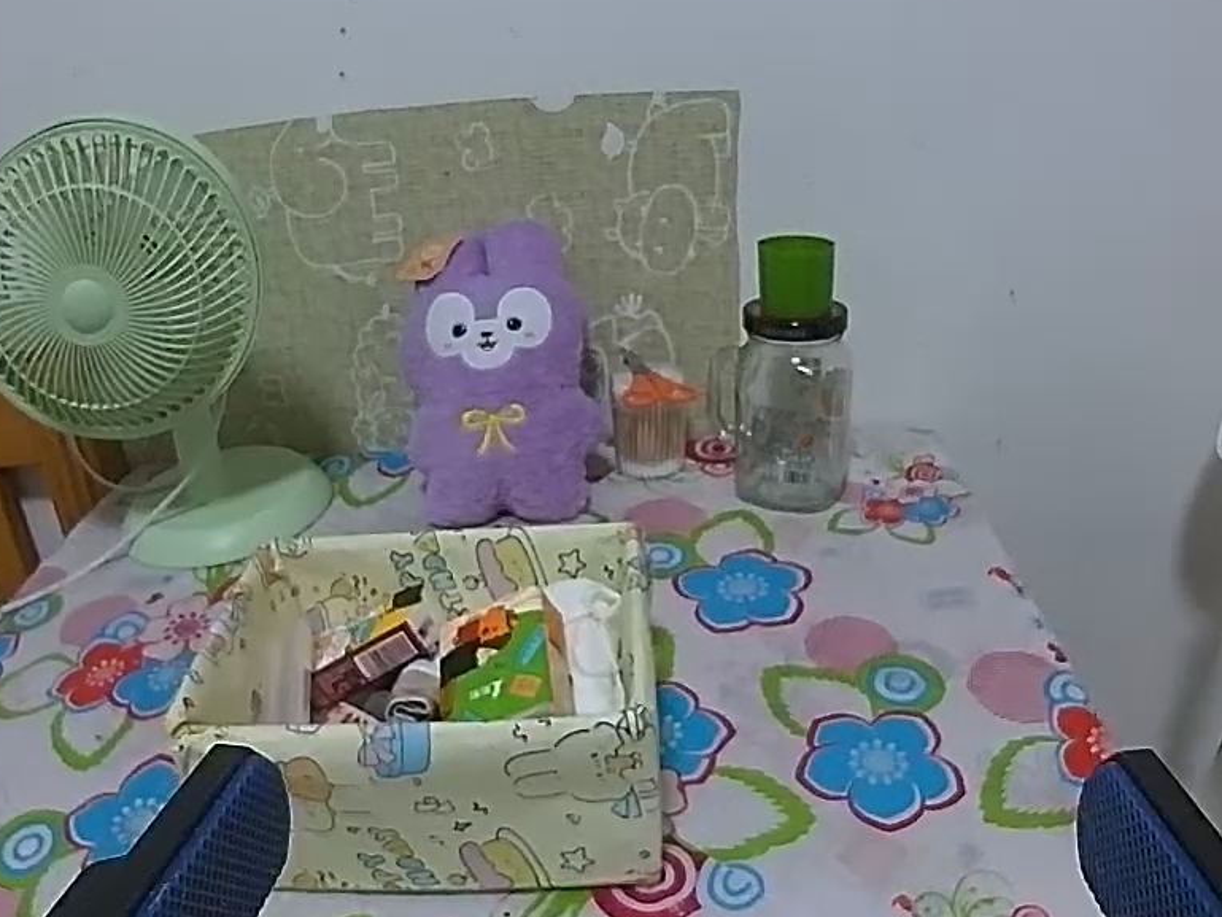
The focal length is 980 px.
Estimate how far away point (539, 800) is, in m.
0.364
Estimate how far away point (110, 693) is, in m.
0.512
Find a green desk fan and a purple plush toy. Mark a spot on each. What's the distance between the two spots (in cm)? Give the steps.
Green desk fan: pixel (110, 277), depth ≈ 51.3 cm
Purple plush toy: pixel (490, 348), depth ≈ 67.9 cm
Gap in the image plane ≈ 21.3 cm
Depth gap = 67.9 - 51.3 = 16.6 cm
Distance = sqrt(gap in the image plane^2 + depth gap^2) = sqrt(21.3^2 + 16.6^2) = 27.0 cm
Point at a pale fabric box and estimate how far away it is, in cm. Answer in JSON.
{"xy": [453, 800], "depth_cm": 35.9}
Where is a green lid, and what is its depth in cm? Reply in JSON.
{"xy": [798, 269], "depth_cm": 63.5}
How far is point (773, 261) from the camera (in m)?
0.642
